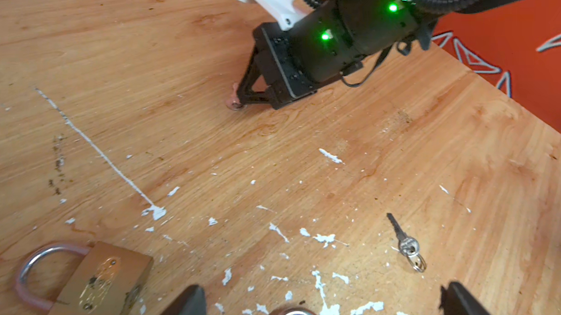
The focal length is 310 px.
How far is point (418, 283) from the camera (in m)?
0.278
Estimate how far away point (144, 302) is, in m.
0.214
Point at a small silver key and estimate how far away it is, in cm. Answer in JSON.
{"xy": [407, 245], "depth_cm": 29.9}
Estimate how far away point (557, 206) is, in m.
0.397
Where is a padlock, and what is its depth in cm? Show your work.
Location: (94, 302)
Endpoints: (22, 265), (135, 299)
Apparent size = sqrt((135 - 22)^2 + (299 - 265)^2) = 118 px
Physical size: about 8.0 cm
Depth = focal length * physical size / apparent size = 310 * 8.0 / 118 = 21.0 cm
